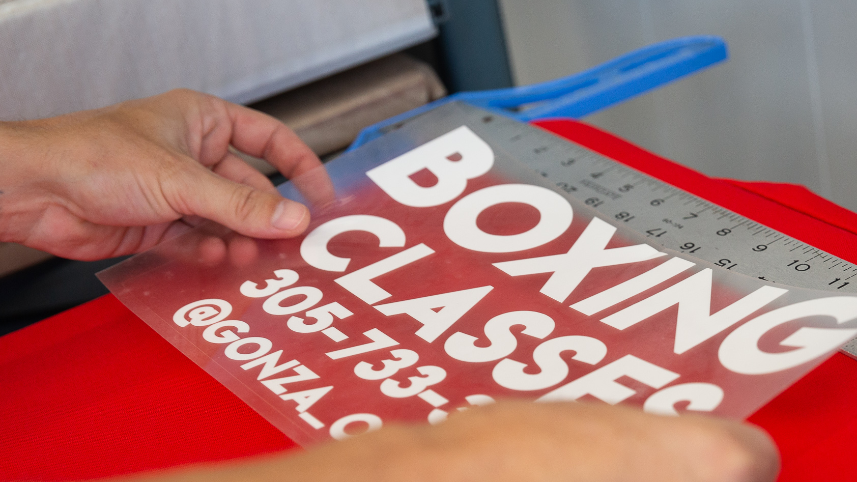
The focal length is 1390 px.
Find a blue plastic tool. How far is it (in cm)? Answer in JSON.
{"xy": [585, 85], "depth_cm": 80.5}
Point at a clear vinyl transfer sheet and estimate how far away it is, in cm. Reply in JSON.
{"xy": [472, 300], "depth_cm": 60.3}
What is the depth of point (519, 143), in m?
0.721
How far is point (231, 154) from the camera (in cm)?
76.6
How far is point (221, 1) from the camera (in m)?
0.791
